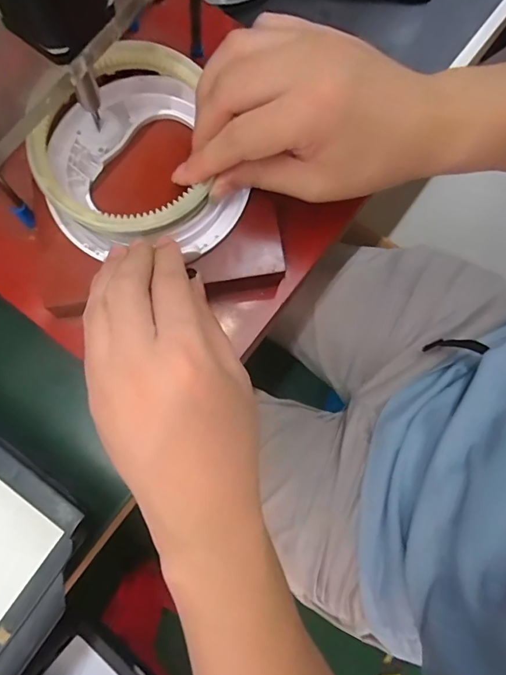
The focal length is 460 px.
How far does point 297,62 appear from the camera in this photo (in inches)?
9.38

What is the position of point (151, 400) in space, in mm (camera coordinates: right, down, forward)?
(-49, 29, 206)

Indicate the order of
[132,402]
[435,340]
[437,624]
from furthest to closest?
[435,340]
[437,624]
[132,402]

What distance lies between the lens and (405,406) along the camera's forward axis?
0.496 meters

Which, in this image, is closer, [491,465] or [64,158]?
[64,158]

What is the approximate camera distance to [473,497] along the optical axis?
1.301 feet

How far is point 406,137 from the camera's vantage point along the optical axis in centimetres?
25.4

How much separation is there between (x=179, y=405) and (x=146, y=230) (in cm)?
12.2

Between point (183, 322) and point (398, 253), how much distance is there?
422mm

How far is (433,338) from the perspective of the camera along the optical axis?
52.8 cm

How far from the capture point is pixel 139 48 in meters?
0.287

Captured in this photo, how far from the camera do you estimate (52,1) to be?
18.5 cm

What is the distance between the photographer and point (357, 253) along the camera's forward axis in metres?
0.584

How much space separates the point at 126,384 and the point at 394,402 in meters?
0.364

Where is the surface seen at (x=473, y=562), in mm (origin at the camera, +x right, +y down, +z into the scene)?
(162, 170, 362)

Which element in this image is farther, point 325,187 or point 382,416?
point 382,416

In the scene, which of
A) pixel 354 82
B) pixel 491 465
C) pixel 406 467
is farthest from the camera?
pixel 406 467

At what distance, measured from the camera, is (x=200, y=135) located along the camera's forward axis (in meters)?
0.270

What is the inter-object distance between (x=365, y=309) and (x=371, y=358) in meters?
0.060

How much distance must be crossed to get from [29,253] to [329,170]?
0.665ft

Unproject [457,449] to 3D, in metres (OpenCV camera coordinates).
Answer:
(0.180, 0.103, 0.437)

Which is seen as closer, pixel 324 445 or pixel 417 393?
pixel 417 393

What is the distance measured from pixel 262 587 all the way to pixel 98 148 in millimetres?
281
